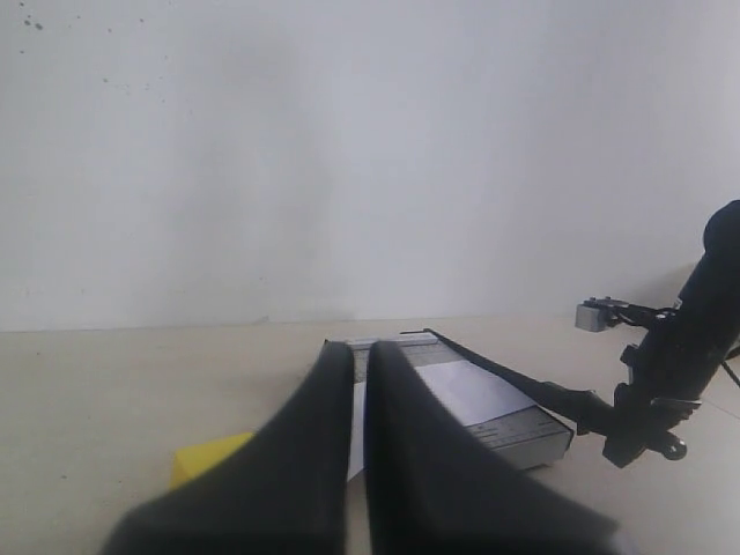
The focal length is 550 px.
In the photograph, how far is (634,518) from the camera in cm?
52.5

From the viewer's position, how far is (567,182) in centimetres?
98.4

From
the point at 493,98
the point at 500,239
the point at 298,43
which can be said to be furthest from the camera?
the point at 500,239

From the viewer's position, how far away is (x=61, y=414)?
495 mm

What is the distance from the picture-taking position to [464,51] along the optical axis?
0.773 metres

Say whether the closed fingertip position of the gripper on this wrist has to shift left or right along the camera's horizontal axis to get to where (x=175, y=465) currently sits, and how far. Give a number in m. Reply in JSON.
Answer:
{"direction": "left", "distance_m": 0.128}

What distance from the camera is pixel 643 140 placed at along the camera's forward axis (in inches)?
41.25

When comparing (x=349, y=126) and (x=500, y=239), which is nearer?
(x=349, y=126)

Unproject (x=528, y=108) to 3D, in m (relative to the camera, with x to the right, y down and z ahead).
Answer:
(0.261, -0.226, 0.874)

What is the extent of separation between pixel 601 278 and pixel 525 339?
0.315 meters

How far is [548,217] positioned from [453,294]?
0.739ft

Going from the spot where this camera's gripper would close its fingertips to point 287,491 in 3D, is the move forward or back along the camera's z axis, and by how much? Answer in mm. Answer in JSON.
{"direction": "back", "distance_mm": 60}

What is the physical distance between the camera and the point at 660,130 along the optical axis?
106.0 centimetres

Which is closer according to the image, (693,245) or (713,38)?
(713,38)

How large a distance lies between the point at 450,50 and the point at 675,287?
889 millimetres

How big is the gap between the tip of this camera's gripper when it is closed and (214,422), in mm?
451

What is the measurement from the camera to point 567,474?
57.3 centimetres

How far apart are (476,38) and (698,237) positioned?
0.833m

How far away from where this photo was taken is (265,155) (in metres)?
0.687

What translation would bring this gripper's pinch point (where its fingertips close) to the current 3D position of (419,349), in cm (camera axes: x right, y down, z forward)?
(7.3, 9.4, 57.8)

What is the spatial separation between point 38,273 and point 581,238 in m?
0.891

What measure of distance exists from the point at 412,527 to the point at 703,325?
517 mm

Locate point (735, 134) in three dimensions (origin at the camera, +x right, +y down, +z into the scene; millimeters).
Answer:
(796, -251, 1195)

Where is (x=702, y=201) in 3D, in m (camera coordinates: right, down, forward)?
(0.744, -0.111, 1.228)

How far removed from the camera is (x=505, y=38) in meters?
0.802

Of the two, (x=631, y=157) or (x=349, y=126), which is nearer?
(x=349, y=126)

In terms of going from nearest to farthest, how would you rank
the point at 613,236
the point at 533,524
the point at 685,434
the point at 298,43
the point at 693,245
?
the point at 533,524, the point at 298,43, the point at 685,434, the point at 613,236, the point at 693,245
